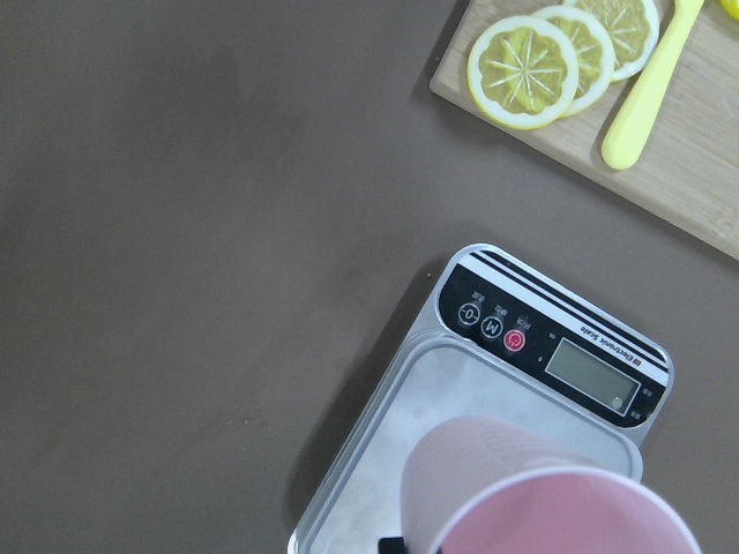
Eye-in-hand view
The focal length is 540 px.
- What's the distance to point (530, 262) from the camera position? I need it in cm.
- 31.1 centimeters
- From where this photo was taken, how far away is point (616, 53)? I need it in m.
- 0.293 meters
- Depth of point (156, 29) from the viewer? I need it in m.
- 0.282 meters
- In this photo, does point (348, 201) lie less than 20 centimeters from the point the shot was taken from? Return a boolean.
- False
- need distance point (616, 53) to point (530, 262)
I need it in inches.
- 4.8 inches
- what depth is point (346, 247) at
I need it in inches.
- 11.7 inches
